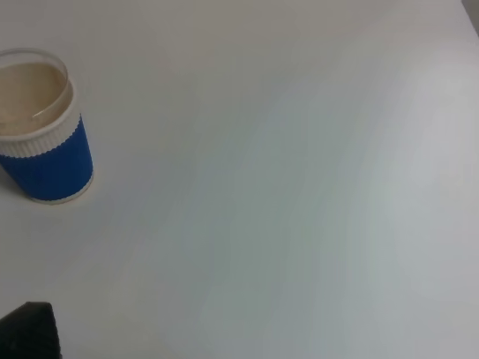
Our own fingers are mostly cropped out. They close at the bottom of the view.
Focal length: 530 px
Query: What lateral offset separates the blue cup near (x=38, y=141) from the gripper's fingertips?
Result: left 15.5 cm
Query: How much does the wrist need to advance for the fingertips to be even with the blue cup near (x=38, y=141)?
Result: 24.5 cm
